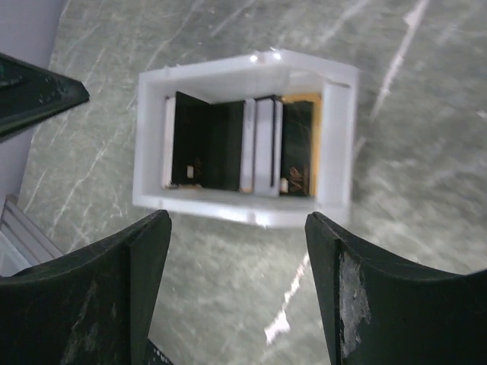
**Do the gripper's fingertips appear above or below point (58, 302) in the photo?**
above

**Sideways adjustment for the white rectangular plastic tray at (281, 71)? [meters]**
0.026 m right

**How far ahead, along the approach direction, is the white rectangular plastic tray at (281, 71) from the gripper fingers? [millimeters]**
117 mm

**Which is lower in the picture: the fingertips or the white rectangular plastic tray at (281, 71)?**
the fingertips

